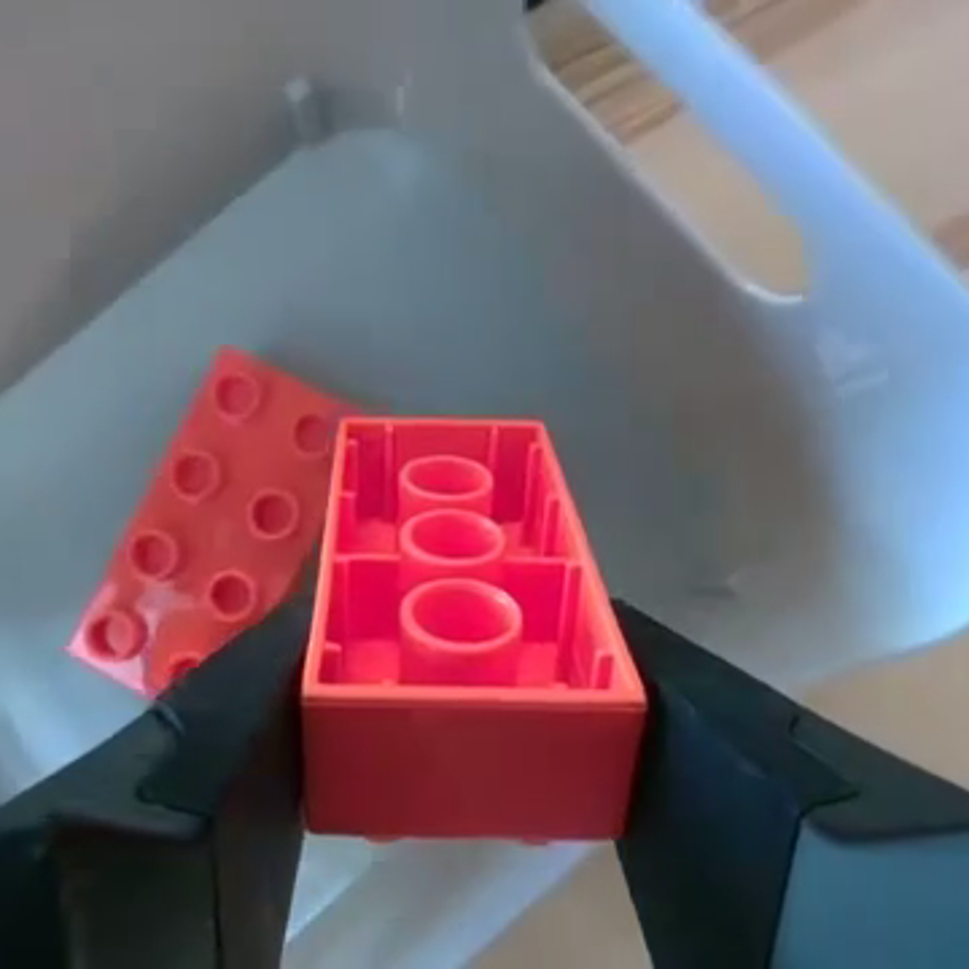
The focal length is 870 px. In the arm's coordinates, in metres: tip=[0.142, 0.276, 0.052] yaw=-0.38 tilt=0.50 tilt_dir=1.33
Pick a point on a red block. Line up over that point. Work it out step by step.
Red block: at (467, 633)
Spot straight below the gripper: (458, 644)
Gap right in the image ≈ 0.001 m
Gap up in the image ≈ 0.001 m
Image right, in the arm's axes = (cos(yaw), sin(yaw)) = (cos(-0.38), sin(-0.38)) = (0.929, -0.371)
Image up, in the arm's axes = (-sin(yaw), cos(yaw)) = (0.371, 0.929)
Move = gap right × image right + gap up × image up = 0.001 × (0.929, -0.371) + 0.001 × (0.371, 0.929) = (0.001, 0.001) m
Target = tip + move = (0.142, 0.276) + (0.001, 0.001) = (0.143, 0.277) m
Distance to move = √(0.001² + 0.001²) = 0.001 m
Lined up already (within 0.02 m)? 0.001 < 0.02, so yes
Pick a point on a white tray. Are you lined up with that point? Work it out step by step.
White tray: at (857, 353)
Spot straight below the gripper: (458, 644)
Gap right in the image ≈ 0.054 m
Gap up in the image ≈ 0.038 m
Image right, in the arm's axes = (cos(yaw), sin(yaw)) = (cos(-0.38), sin(-0.38)) = (0.929, -0.371)
Image up, in the arm's axes = (-sin(yaw), cos(yaw)) = (0.371, 0.929)
Move = gap right × image right + gap up × image up = 0.054 × (0.929, -0.371) + 0.038 × (0.371, 0.929) = (0.064, 0.015) m
Target = tip + move = (0.142, 0.276) + (0.064, 0.015) = (0.206, 0.291) m
Distance to move = √(0.064² + 0.015²) = 0.066 m
Lined up (within 0.02 m)? 0.066 ≥ 0.02, so no
